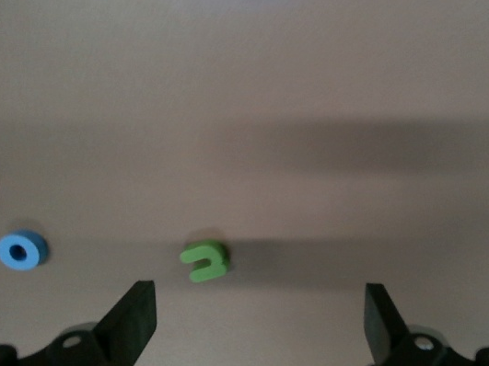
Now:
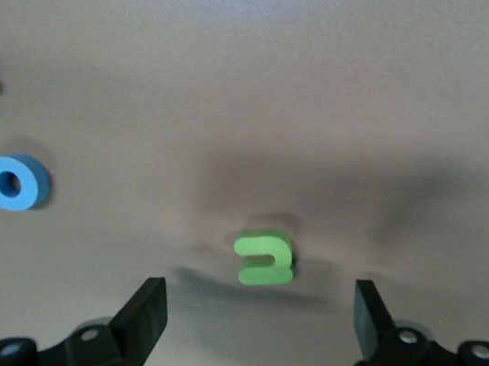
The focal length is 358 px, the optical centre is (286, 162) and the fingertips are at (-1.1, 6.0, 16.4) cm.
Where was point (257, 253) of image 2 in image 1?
[197, 259]
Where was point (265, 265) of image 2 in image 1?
[206, 266]
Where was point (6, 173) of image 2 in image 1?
[14, 246]
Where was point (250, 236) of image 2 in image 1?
[189, 249]
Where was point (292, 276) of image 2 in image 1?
[226, 269]
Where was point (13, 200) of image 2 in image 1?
[23, 262]
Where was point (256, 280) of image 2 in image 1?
[203, 277]
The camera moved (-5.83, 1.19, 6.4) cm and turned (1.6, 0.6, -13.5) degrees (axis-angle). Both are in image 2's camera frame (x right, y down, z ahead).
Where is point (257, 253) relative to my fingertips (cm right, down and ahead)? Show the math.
Same point in image 1: (197, 259)
Lens distortion: small
With the camera's turn undone = (197, 259) rotated by (-1.6, -0.6, 13.5) degrees = (171, 246)
Shift in x = 171 - 257 = -86 px
Pixels from centre = 171 - 286 = -115 px
Depth = (focal length * move right - pixels from centre * move ahead) / shift = (358 * (-5.83) - (-115) * 6.4) / (-86) = (-2087.14 - (-736)) / (-86) = -1351.14 / (-86) = 15.7 cm
Right of the camera = (x - centre x) * depth / focal length = (257 - 286) * 15.7 / 358 = -1.3 cm
Down from the camera = (y - centre y) * depth / focal length = (253 - 162) * 15.7 / 358 = 4.0 cm
Offset = (right, down, depth) - fingertips = (-1.3, 4.0, 15.7) - (-1.1, 6.0, 16.4) = (-0.2, -2.0, -0.7) cm
Between the fingers? no
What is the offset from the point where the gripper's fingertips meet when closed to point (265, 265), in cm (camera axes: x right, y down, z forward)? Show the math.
Same point in image 1: (206, 266)
Lens distortion: small
With the camera's turn undone = (206, 266) rotated by (-1.6, -0.6, 13.5) degrees = (178, 255)
Shift in x = 178 - 265 = -87 px
Pixels from centre = 178 - 286 = -108 px
Depth = (focal length * move right - pixels from centre * move ahead) / shift = (358 * (-5.83) - (-108) * 6.4) / (-87) = (-2087.14 - (-691.2)) / (-87) = -1395.94 / (-87) = 16.0 cm
Right of the camera = (x - centre x) * depth / focal length = (265 - 286) * 16.0 / 358 = -0.9 cm
Down from the camera = (y - centre y) * depth / focal length = (265 - 162) * 16.0 / 358 = 4.6 cm
Offset = (right, down, depth) - fingertips = (-0.9, 4.6, 16.0) - (-1.1, 6.0, 16.4) = (0.2, -1.4, -0.4) cm
Between the fingers? maybe
